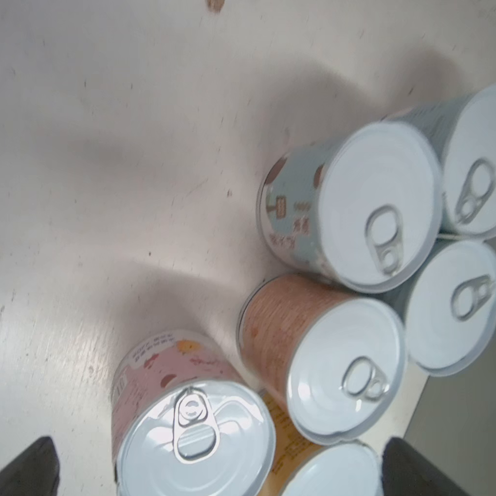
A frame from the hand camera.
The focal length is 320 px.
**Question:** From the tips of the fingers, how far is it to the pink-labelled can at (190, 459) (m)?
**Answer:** 0.054 meters away.

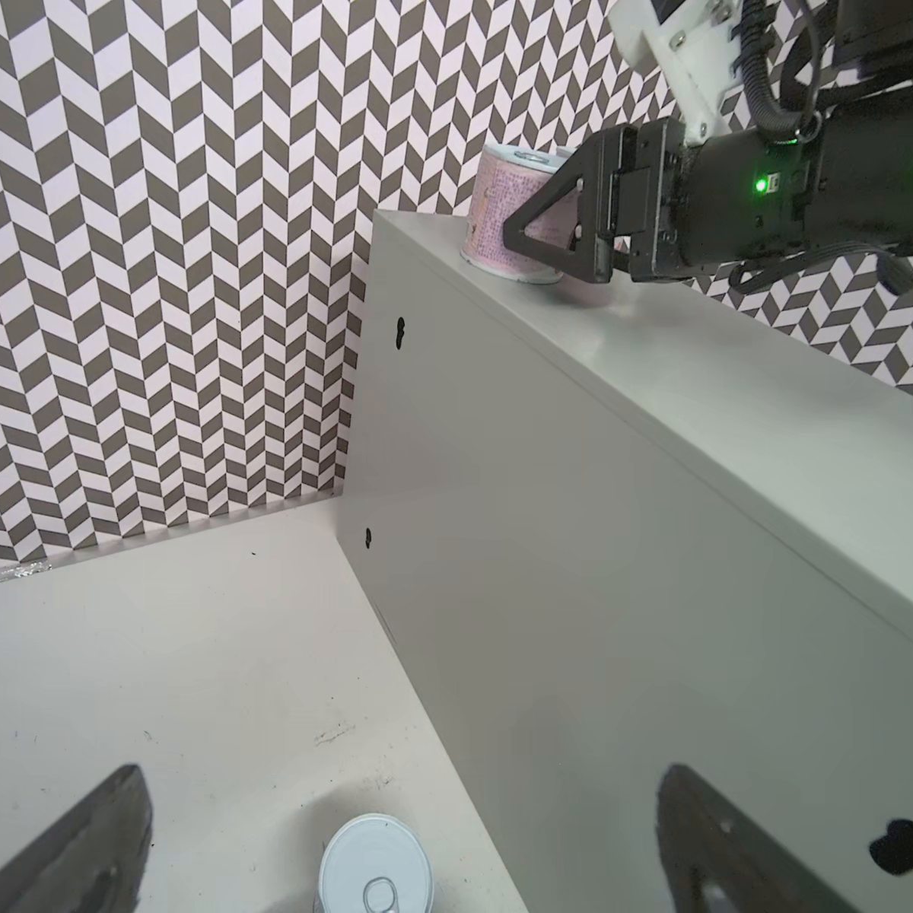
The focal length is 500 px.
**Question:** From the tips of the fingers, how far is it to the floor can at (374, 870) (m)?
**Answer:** 0.298 meters away.

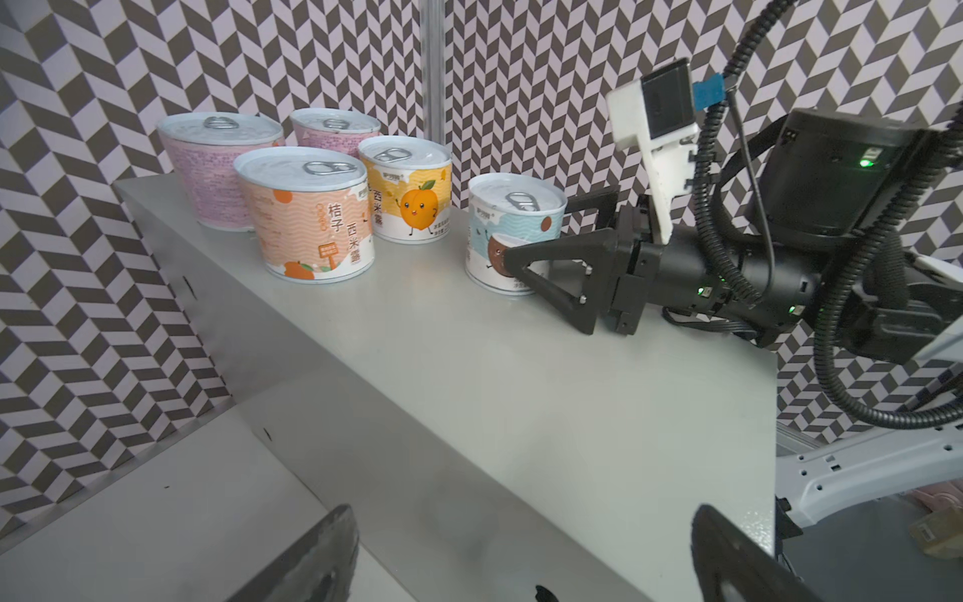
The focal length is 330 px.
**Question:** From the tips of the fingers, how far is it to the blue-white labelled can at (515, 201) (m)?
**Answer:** 0.203 meters away.

